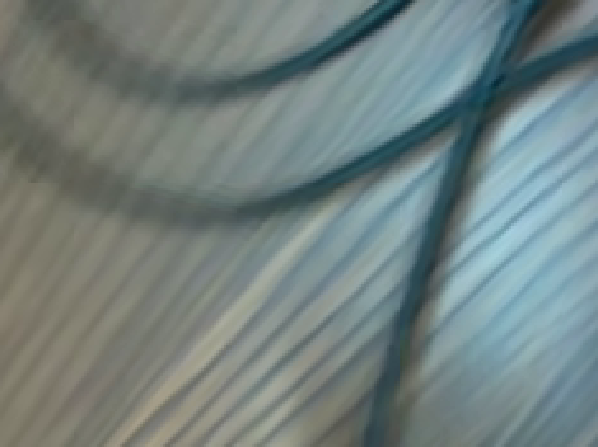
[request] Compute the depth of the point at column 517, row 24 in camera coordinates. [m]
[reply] 0.212 metres
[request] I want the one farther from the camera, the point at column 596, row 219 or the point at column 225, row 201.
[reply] the point at column 225, row 201
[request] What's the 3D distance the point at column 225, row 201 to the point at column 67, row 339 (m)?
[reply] 0.066 metres
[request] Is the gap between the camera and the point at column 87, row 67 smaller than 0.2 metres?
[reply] nope
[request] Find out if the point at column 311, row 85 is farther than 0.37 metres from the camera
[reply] nope
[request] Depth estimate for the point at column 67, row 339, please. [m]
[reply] 0.247 metres
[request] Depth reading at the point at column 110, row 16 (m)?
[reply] 0.250 metres
